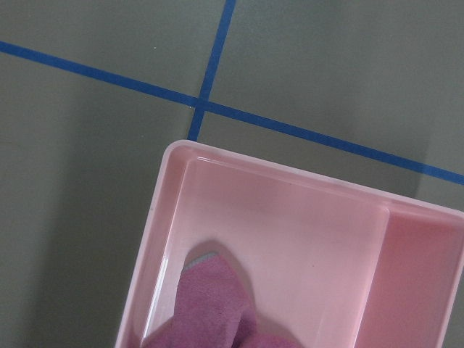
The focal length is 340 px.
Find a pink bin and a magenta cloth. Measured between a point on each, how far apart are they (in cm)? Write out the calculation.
Pink bin: at (345, 264), depth: about 35.4 cm
Magenta cloth: at (214, 315), depth: about 30.5 cm
Gap across the image: about 13.9 cm
Depth gap = 35.4 - 30.5 = 4.9 cm
Straight-line distance = sqrt(gap across the image^2 + depth gap^2) = sqrt(13.9^2 + 4.9^2) = 14.7 cm
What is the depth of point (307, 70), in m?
0.345
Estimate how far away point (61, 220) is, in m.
0.339
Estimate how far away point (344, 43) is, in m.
0.346
